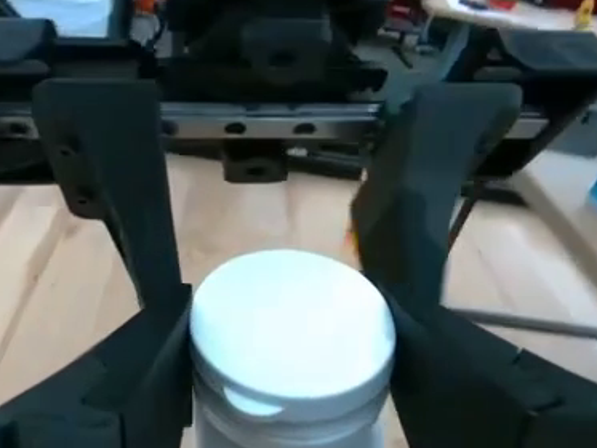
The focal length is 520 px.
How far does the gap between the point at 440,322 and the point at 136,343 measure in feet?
0.16

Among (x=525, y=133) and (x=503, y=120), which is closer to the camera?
(x=503, y=120)

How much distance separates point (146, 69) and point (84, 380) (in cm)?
9.8

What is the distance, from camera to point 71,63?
0.13 metres

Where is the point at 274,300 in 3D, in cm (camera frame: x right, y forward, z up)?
(-0.5, 10.0, -1.4)

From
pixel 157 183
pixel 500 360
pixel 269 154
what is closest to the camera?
pixel 500 360

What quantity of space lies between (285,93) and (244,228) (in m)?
0.31

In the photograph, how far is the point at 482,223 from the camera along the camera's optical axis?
0.56m

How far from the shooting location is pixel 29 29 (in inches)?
4.83

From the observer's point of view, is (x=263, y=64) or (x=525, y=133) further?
(x=525, y=133)

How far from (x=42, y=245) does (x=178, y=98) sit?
0.928ft

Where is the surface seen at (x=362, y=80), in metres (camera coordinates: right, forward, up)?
(0.018, 0.152, 0.041)

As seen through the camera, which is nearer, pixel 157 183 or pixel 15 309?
pixel 157 183

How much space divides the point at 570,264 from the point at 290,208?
0.27 meters

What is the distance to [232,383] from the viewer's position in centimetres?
8.5

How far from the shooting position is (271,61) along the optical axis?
14.1cm

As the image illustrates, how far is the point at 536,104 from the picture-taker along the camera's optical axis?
6.08 inches

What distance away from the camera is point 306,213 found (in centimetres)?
49.3

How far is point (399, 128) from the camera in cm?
14.1

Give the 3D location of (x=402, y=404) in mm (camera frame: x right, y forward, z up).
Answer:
(18, 94, -32)

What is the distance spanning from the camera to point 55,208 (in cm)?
41.0

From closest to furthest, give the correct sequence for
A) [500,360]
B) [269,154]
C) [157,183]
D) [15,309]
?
[500,360]
[157,183]
[269,154]
[15,309]
